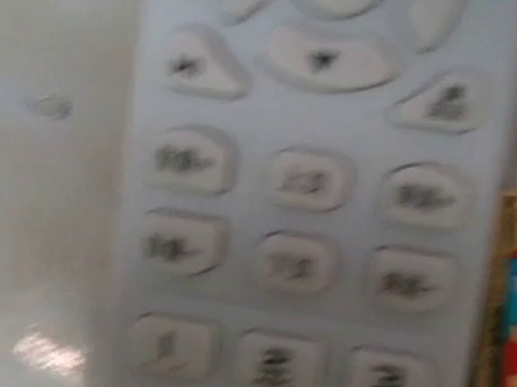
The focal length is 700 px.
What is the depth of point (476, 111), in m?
0.086
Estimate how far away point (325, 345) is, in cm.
9.1
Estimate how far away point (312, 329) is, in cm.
9.1
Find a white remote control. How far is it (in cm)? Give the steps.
Pixel: (337, 27)
Endpoints: (116, 244), (480, 295)
Apparent size = √((480 − 116)² + (295 − 244)²) = 368 px
Real size ≈ 4.7 cm
Distance = focal length × real size ÷ apparent size = 700 × 4.7 ÷ 368 = 8.9 cm
